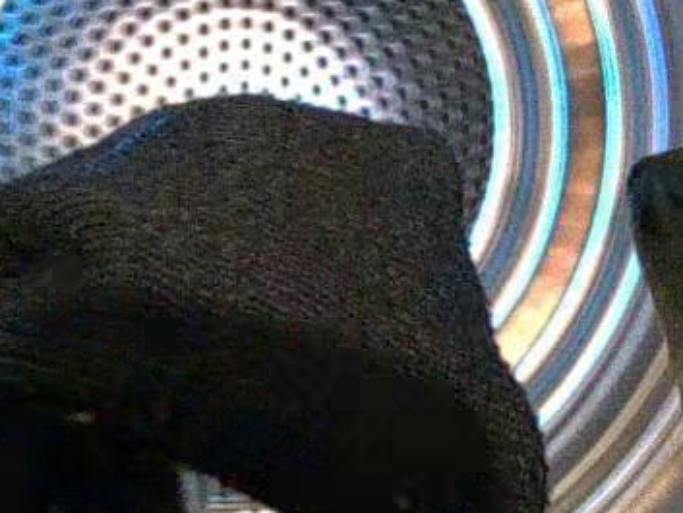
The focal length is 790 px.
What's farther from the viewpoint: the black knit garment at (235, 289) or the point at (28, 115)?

The point at (28, 115)

